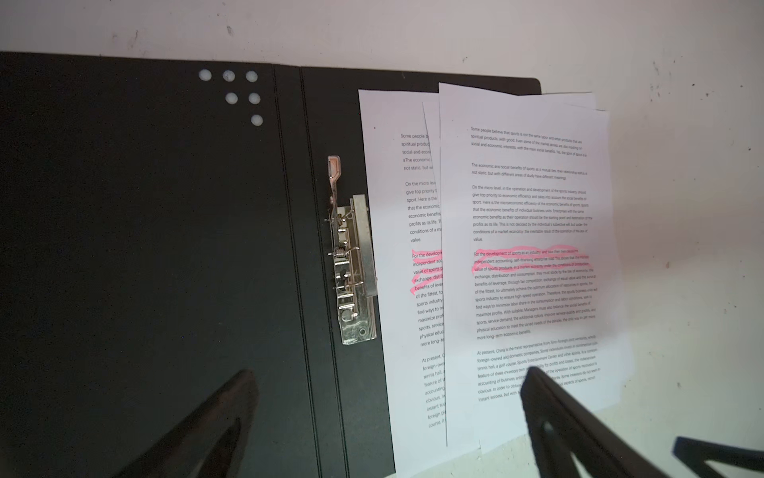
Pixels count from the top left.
1. Dragging a cursor across the photo from the left edge to the right edge, which would it pass first, the files @ <533, 207> or the folder @ <164, 248>?
the folder
2. Would it be a mistake to say the folder @ <164, 248> is farther from the camera than the files @ <533, 207>?
yes
3. If a divider is placed between the folder @ <164, 248> and the metal clip @ <351, 269>, on which side of it in the image does the metal clip @ <351, 269> end up, right or left?
right
4. Under the rule 'ignore the files @ <533, 207> unless it is the nearer of it and the folder @ <164, 248> to the lens', is the files @ <533, 207> ignored?
yes
5. Would the left arm have the shorter reach to the files @ <533, 207>, if arms stood at the photo's left and right edges?
no
